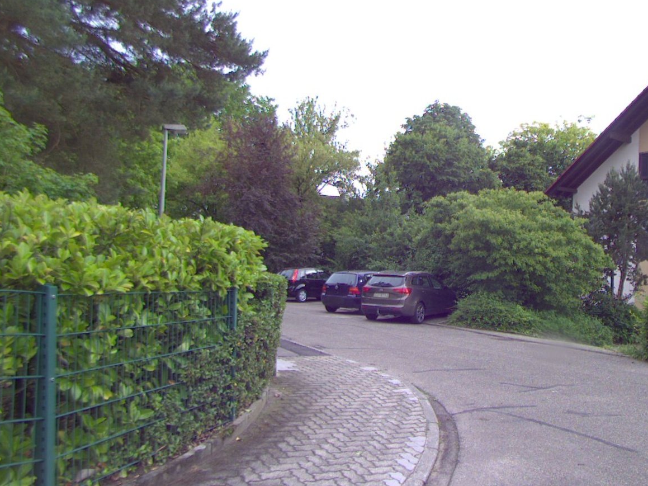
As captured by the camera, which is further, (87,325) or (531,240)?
(531,240)

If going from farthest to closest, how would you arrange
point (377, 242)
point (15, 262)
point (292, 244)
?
point (292, 244) → point (377, 242) → point (15, 262)

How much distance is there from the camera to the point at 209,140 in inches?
1391

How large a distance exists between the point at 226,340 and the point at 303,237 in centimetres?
2402

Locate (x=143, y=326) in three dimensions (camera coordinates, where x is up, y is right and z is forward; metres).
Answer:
(-0.52, -1.14, 3.75)

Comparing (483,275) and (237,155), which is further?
(237,155)

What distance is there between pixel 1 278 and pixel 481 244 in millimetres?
14540

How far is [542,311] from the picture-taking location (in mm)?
16147

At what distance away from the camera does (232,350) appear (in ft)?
15.2

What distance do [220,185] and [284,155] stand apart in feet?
11.5

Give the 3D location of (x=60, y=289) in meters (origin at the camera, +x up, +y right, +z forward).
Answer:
(-0.24, -1.36, 3.13)

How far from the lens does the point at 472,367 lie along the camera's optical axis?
806cm

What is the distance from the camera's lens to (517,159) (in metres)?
40.0

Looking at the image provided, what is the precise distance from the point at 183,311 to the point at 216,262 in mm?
453

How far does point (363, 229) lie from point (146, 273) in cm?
2166

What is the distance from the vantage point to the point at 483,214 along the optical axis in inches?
604

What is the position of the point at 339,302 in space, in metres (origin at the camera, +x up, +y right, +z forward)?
(-1.89, 0.53, 18.42)

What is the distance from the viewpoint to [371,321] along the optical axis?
46.8 ft

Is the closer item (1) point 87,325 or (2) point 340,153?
(1) point 87,325

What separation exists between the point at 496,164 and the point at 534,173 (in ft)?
9.65

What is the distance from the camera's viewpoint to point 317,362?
7.85m

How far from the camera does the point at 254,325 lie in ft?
16.1

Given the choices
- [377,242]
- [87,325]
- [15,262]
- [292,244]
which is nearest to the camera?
[15,262]
